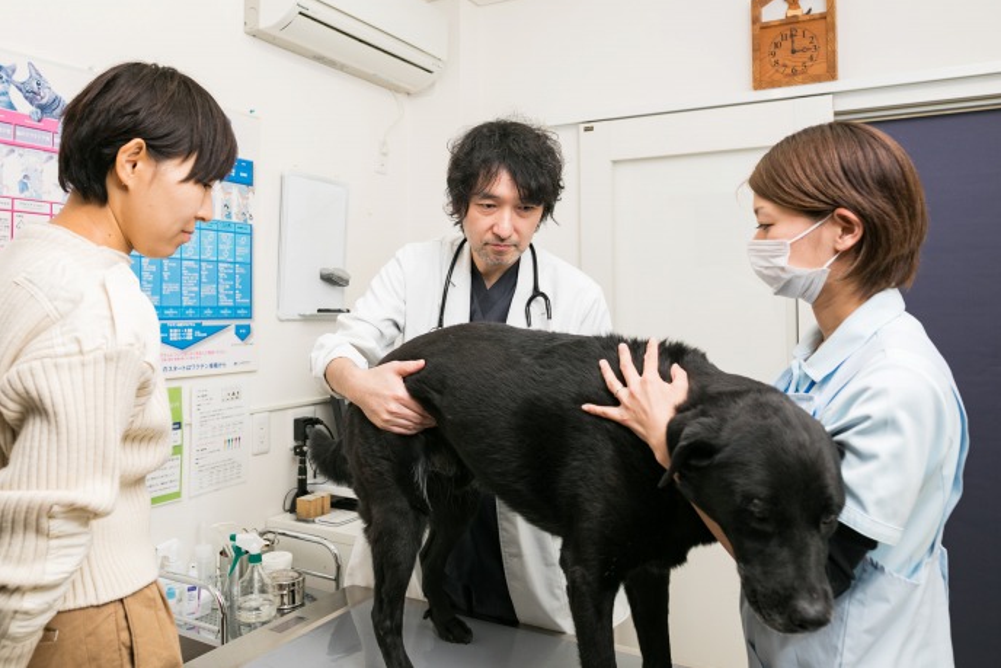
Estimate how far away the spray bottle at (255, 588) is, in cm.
221.6
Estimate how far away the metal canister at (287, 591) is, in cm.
224.2
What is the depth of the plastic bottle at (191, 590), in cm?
212.3
